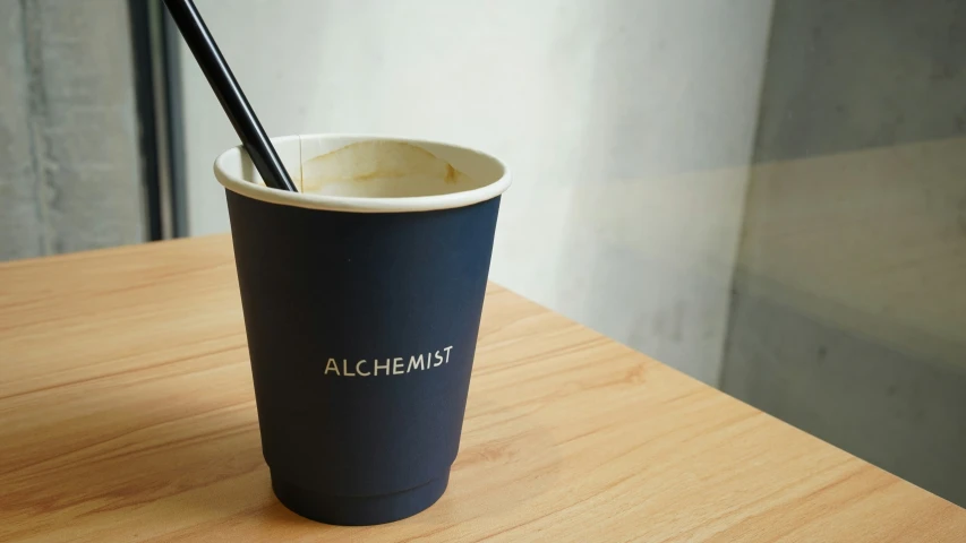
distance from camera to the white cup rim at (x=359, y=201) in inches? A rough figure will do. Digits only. 15
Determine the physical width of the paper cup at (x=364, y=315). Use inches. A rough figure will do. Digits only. 3
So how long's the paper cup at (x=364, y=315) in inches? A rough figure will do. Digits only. 5
